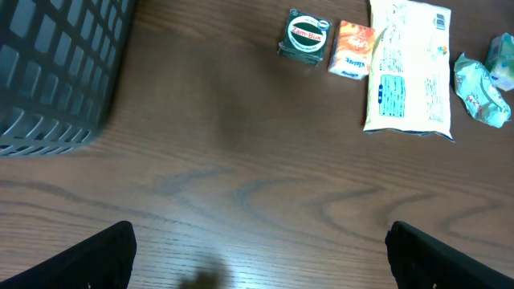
Hooking the barcode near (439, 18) and towing it leftward across the picture would take it which way, toward the centre or away from the centre?
A) away from the centre
B) toward the centre
B
Suppose this photo were printed on window glass so it reads correctly from indoors. Seen from indoors, is the barcode to the left or right of the green packet near (302, 45)?
A) right
B) left
A
